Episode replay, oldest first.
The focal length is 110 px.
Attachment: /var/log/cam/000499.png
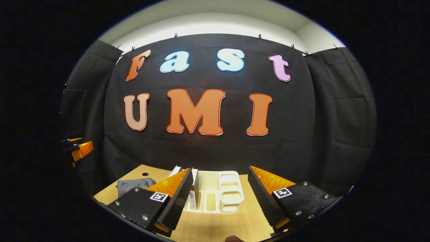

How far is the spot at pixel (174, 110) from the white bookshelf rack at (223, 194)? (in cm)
My estimate is 56.7 cm.
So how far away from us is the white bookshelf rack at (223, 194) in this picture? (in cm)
Roughly 35.7 cm.
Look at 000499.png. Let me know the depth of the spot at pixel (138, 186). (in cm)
Approximately 41.2 cm.
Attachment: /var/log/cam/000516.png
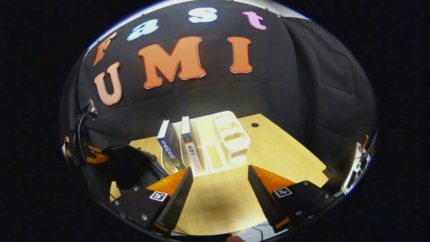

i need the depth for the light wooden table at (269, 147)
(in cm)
49.8 cm.
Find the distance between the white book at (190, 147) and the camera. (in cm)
Maybe 34.8 cm.
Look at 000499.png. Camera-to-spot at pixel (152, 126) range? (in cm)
I'd estimate 64.2 cm.
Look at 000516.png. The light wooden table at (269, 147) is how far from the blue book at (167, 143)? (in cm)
It comes to 47.5 cm.
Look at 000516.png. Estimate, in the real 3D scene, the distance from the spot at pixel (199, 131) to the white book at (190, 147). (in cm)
It's about 20.7 cm.
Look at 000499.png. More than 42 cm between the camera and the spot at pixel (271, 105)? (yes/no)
Yes.
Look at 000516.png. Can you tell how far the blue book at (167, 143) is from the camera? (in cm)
Depth: 31.6 cm.
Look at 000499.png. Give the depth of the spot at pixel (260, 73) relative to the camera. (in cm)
Approximately 60.4 cm.
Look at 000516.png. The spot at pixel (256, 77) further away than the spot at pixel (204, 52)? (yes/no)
Yes.
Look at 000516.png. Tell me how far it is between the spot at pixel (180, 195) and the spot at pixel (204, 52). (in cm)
Around 62.6 cm.
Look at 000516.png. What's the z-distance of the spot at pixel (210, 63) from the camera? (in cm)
50.1 cm or so.
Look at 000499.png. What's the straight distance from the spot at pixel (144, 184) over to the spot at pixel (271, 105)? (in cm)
My estimate is 97.6 cm.
